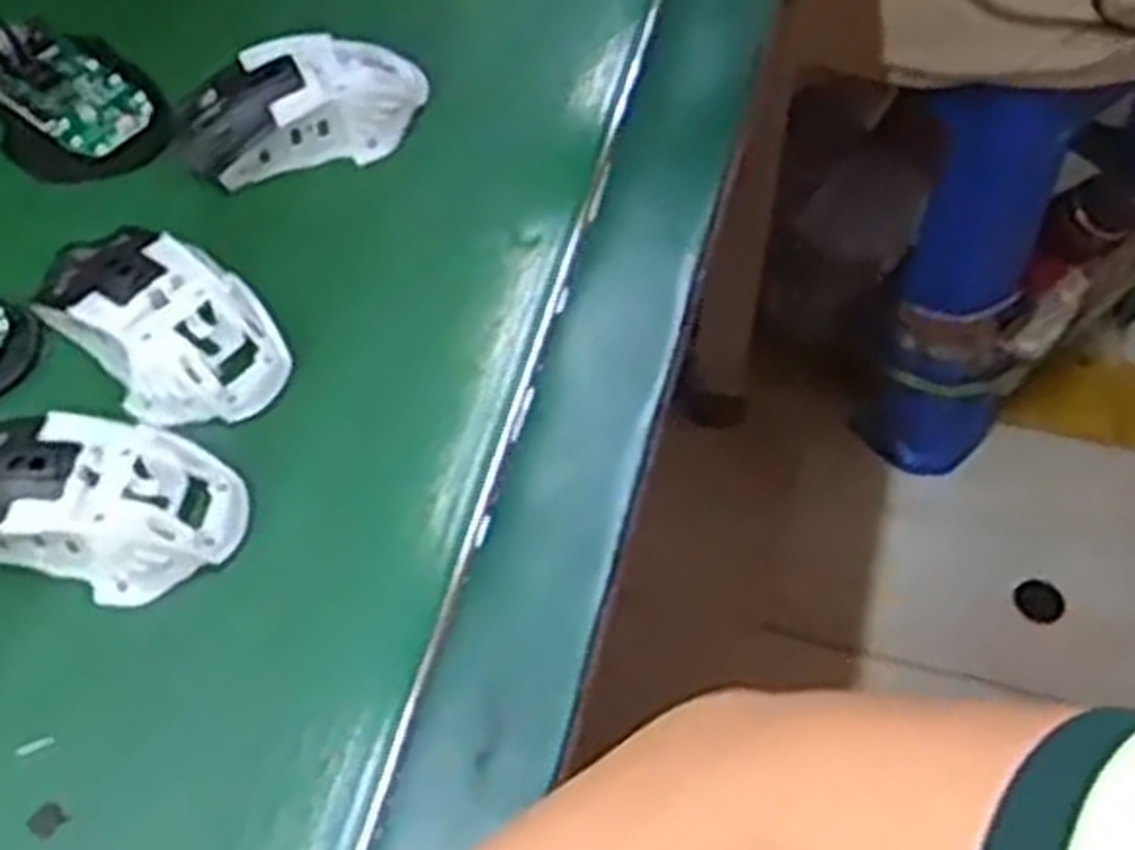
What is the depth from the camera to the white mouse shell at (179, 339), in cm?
57.0
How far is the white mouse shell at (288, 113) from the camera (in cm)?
64.0
